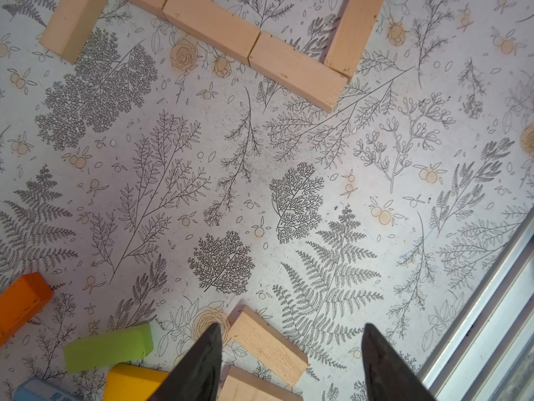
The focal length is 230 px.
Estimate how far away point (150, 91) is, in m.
0.23
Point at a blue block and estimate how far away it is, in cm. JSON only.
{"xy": [34, 384], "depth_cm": 21.8}
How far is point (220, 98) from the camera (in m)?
0.23
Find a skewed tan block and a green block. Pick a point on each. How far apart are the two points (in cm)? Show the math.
Skewed tan block: at (257, 336), depth ~ 20.9 cm
Green block: at (124, 345), depth ~ 21.4 cm
Difference across the image ~ 12.2 cm
Depth difference = 21.4 - 20.9 = 0.5 cm
Straight-line distance = sqrt(difference across the image**2 + depth difference**2) = sqrt(12.2**2 + 0.5**2) = 12.2 cm
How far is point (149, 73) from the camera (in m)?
0.23
